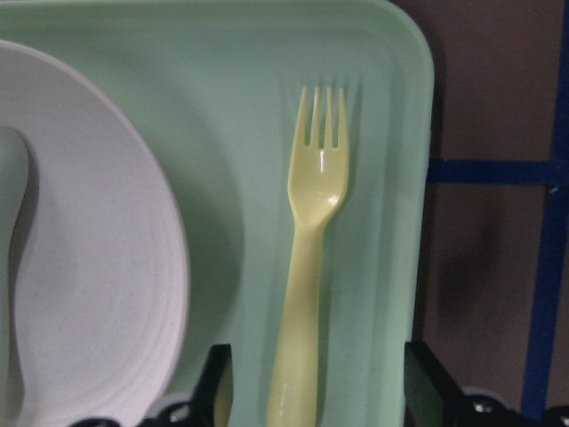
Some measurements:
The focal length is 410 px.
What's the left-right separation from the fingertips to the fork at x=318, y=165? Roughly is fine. right 2 millimetres
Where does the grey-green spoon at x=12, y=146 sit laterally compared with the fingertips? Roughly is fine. left 139 millimetres
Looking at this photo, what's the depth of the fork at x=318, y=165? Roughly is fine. 178 millimetres
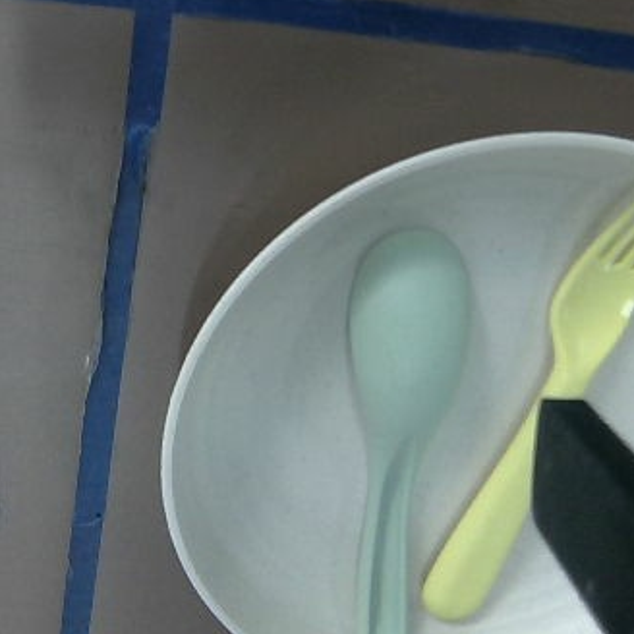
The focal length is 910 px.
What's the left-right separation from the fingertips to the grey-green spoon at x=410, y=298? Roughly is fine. right 46 millimetres
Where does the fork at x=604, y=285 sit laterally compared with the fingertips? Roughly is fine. right 104 millimetres
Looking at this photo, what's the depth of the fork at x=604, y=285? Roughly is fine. 263 millimetres
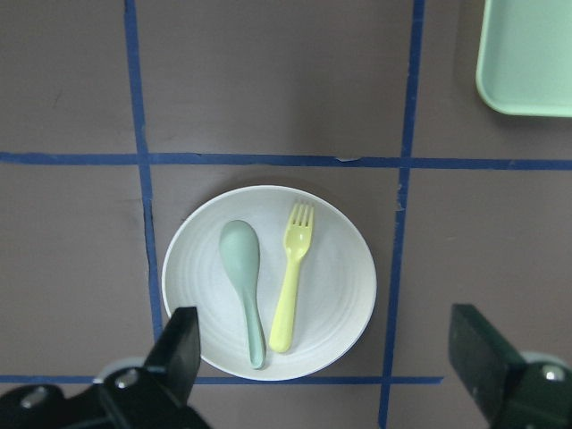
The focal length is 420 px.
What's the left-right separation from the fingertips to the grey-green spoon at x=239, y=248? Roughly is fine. left 66 millimetres
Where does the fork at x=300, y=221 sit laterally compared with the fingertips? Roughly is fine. left 10 millimetres
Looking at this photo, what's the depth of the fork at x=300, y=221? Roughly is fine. 391 millimetres
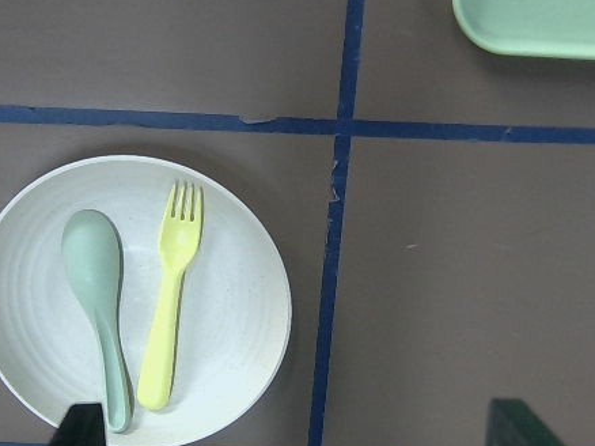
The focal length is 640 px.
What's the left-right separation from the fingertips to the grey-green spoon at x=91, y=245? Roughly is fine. left 114 millimetres
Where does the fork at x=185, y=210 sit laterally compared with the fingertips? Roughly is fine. left 56 millimetres
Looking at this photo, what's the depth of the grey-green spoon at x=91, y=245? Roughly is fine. 393 millimetres
